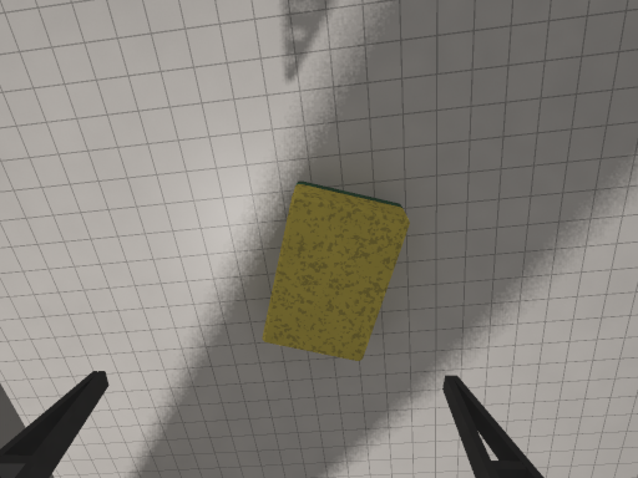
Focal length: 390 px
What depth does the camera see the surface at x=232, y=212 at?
The camera sees the surface at x=232, y=212 at a depth of 23.4 centimeters.

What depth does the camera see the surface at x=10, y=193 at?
The camera sees the surface at x=10, y=193 at a depth of 23.4 centimeters.

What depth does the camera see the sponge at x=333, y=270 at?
The camera sees the sponge at x=333, y=270 at a depth of 21.6 centimeters.

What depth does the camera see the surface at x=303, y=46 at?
The camera sees the surface at x=303, y=46 at a depth of 19.7 centimeters.

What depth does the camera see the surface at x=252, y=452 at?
The camera sees the surface at x=252, y=452 at a depth of 31.7 centimeters.

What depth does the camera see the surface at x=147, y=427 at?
The camera sees the surface at x=147, y=427 at a depth of 31.0 centimeters.

